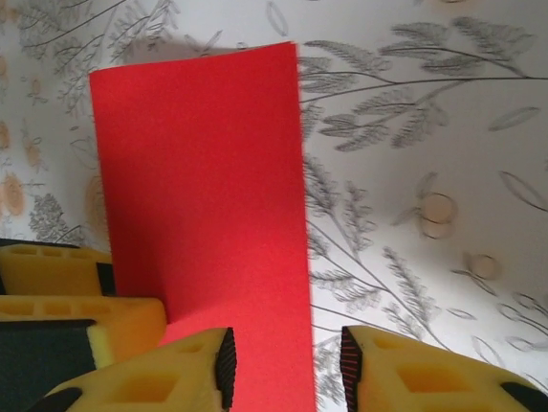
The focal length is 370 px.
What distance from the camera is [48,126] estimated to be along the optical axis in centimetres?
21.6

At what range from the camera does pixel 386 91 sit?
0.356 ft

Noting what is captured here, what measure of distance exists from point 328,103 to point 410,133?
28 mm

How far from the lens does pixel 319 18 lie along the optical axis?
116 millimetres

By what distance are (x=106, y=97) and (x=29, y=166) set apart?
0.12 metres

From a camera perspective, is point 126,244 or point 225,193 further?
point 126,244

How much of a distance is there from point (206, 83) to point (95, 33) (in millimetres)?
83

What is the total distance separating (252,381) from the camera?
154 mm

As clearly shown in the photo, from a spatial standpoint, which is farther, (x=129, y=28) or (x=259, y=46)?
(x=129, y=28)

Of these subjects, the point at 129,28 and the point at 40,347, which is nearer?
the point at 40,347

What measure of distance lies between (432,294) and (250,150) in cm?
7.7

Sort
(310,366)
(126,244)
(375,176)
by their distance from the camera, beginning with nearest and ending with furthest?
(375,176) → (310,366) → (126,244)

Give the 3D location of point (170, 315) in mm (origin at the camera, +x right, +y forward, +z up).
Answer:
(-44, 160, -47)

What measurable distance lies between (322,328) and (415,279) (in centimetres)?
4.0

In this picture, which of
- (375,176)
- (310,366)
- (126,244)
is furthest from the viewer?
(126,244)

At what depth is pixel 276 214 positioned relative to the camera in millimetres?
134

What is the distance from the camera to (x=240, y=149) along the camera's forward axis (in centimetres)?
13.6

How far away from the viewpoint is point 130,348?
13.4cm

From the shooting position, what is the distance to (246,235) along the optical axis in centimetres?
14.1

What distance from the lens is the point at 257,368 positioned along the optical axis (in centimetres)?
15.1

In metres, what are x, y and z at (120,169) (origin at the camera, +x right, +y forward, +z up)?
(-0.063, 0.156, 0.015)

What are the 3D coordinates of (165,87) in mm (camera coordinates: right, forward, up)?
(-41, 143, 45)

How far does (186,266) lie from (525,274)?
118 mm
